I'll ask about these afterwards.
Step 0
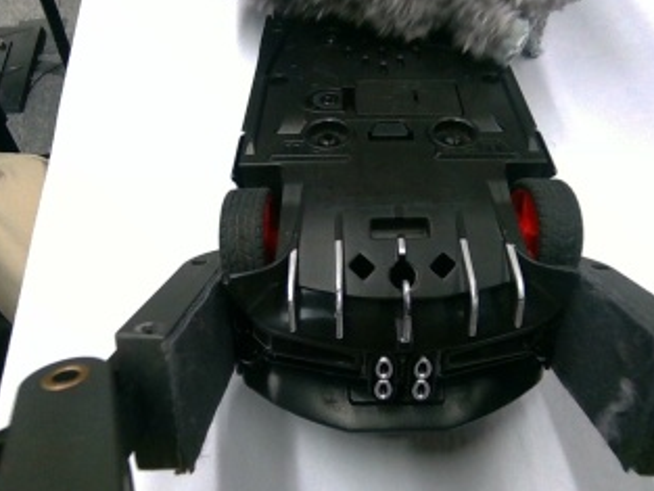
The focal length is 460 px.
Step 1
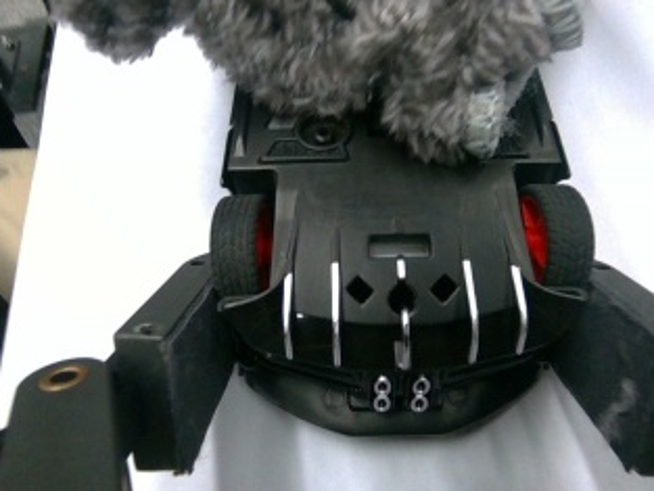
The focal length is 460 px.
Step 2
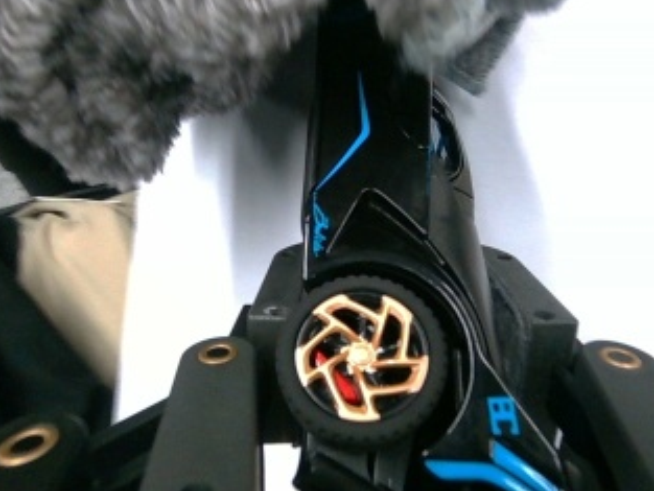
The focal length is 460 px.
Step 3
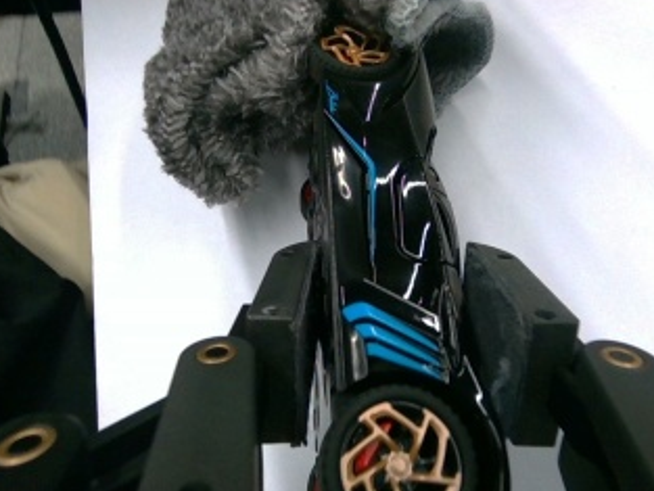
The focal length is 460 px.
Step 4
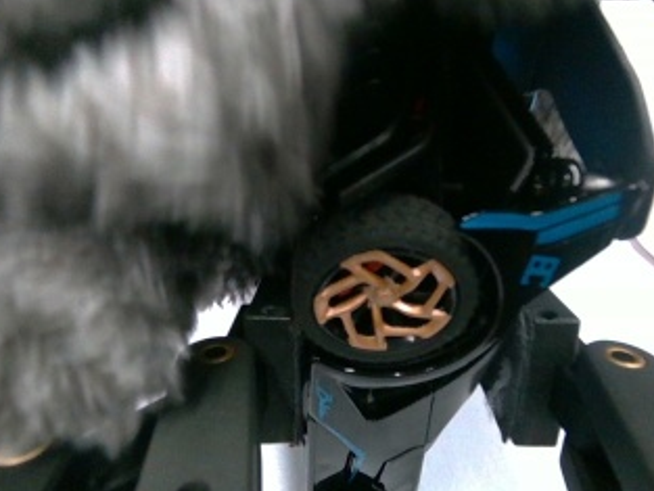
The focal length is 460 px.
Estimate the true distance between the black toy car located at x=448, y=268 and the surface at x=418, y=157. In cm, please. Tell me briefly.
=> 1.7 centimetres
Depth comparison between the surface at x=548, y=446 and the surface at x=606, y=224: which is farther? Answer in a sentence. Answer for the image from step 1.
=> The surface at x=606, y=224 is deeper.
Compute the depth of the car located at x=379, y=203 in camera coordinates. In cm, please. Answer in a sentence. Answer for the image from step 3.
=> It's about 8.3 centimetres away.
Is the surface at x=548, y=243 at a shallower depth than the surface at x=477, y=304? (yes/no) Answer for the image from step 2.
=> No
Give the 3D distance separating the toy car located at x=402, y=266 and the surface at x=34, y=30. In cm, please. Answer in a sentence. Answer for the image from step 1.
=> They're about 147.5 centimetres apart.
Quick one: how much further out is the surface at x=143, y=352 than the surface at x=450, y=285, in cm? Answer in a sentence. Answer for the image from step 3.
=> It's 6.4 centimetres deeper.
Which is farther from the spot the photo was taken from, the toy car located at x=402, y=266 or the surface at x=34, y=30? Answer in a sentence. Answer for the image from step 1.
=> That would be the surface at x=34, y=30.
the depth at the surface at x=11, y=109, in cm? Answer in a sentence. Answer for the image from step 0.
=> I'd estimate 106.3 centimetres.
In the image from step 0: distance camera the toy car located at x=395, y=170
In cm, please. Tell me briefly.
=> Somewhere near 8.6 centimetres.
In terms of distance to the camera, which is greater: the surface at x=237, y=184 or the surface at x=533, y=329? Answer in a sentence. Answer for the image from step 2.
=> That would be the surface at x=237, y=184.
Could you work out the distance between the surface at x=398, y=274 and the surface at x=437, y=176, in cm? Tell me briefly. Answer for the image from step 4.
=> Straight line: 1.6 centimetres.
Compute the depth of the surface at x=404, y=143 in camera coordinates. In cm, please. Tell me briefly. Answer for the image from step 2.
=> 8.8 centimetres, roughly.
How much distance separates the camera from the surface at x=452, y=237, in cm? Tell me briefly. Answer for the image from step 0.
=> About 7.6 centimetres.
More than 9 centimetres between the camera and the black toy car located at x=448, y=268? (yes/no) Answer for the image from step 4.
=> No
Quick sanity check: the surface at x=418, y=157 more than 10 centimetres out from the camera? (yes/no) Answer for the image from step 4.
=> No
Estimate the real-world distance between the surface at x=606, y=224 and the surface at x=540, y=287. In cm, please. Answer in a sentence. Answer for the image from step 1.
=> The distance is about 6.2 centimetres.
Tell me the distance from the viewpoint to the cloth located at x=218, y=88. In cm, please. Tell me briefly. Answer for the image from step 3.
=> About 12.1 centimetres.
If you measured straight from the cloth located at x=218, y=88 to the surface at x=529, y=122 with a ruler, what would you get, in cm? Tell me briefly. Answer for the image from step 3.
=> roughly 12.9 centimetres
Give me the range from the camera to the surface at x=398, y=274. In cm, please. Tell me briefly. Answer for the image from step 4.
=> Depth: 6.8 centimetres.
